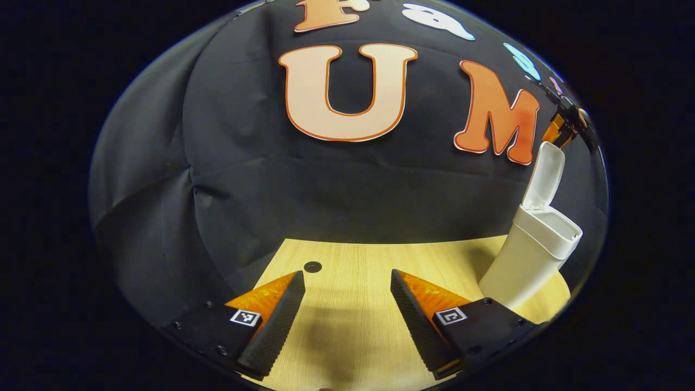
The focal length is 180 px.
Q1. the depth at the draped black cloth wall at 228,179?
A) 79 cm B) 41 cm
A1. B

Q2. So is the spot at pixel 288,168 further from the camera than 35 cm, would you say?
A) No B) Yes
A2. B

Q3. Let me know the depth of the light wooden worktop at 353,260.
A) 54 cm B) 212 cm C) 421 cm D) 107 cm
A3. A

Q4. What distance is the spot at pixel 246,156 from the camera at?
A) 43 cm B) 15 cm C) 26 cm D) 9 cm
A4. A

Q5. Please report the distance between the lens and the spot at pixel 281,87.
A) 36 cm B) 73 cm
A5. A

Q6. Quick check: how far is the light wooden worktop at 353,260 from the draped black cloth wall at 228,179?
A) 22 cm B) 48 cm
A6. B

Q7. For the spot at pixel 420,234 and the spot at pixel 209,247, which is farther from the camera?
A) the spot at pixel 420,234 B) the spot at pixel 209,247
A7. A

